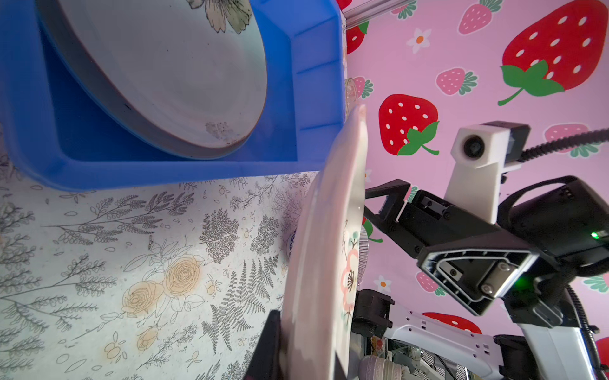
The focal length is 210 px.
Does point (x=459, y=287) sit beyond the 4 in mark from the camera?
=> yes
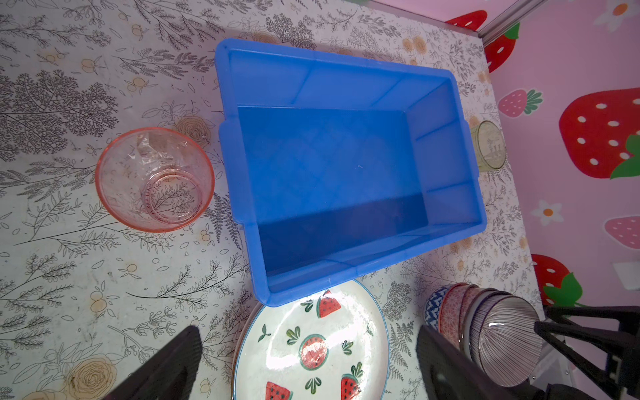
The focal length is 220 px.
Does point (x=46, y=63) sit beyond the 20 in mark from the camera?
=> no
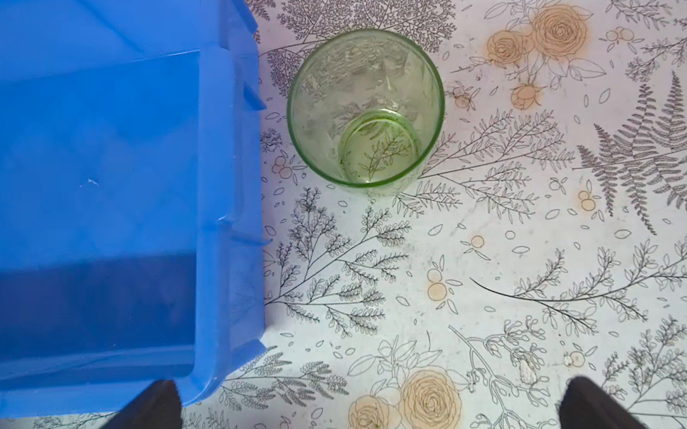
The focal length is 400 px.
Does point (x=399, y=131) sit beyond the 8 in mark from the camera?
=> yes
